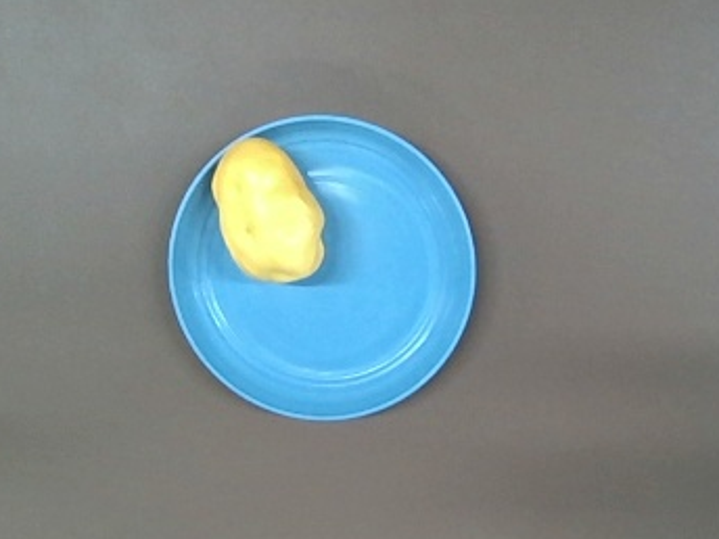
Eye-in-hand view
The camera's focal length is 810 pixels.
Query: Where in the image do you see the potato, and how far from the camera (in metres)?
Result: column 268, row 212, 0.492 meters
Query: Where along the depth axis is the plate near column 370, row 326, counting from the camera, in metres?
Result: 0.540
